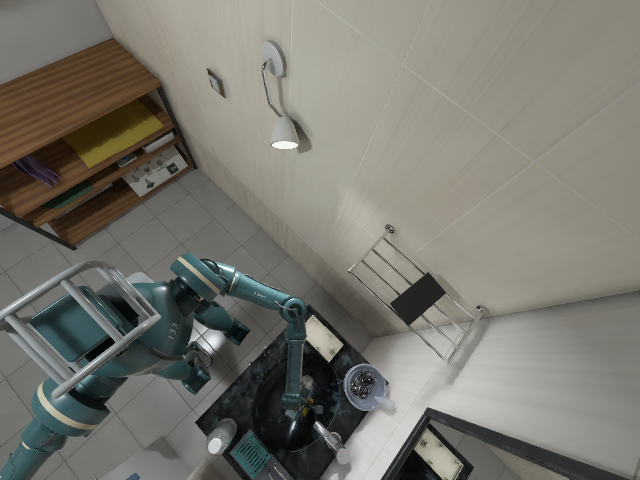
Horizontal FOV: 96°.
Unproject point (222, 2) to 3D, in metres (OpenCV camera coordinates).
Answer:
(-0.279, -0.679, 0.817)

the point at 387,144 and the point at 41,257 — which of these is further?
the point at 41,257

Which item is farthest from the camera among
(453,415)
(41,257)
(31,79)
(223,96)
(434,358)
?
(41,257)

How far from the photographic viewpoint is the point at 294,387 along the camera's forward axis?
3.077 ft

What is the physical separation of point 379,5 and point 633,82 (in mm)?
403

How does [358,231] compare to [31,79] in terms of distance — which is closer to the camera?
[358,231]

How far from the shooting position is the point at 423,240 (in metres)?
0.90

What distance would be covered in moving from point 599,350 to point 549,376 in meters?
0.10

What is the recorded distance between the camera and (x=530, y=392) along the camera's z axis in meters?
0.56

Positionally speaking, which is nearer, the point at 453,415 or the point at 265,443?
the point at 453,415

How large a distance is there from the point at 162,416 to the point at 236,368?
478 millimetres

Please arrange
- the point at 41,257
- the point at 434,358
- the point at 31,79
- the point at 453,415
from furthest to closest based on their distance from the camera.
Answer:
the point at 41,257 → the point at 31,79 → the point at 434,358 → the point at 453,415

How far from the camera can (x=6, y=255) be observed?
6.287ft

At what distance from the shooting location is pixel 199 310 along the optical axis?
1.30 m

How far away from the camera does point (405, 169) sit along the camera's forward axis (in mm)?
748

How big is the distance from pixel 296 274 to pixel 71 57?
1.82 meters

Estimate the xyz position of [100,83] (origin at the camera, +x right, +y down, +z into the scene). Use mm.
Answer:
(-1177, -839, 1532)

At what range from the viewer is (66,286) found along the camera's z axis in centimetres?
51.9

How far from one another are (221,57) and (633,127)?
1.11m

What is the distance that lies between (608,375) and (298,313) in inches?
28.58

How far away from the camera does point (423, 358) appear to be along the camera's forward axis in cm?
109.3

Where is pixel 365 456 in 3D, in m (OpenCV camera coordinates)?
(0.142, 0.676, 0.892)

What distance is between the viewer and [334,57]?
67.1 centimetres
